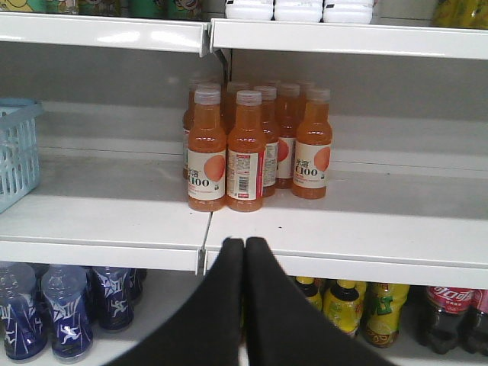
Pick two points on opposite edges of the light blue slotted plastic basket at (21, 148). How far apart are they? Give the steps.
Physical size ≈ 17.1 cm
Edges: (21, 99), (21, 197)
Apparent size = 197 - 99 = 98 px
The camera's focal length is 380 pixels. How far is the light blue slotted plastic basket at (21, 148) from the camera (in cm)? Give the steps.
Depth = focal length · physical size / apparent size = 380 · 17.1 / 98 = 66.3 cm
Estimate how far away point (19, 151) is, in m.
0.613
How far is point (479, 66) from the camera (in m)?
0.754
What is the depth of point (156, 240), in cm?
54.5
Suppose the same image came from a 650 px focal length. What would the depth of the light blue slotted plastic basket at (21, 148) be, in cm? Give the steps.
Depth = focal length · physical size / apparent size = 650 · 17.1 / 98 = 113.4 cm
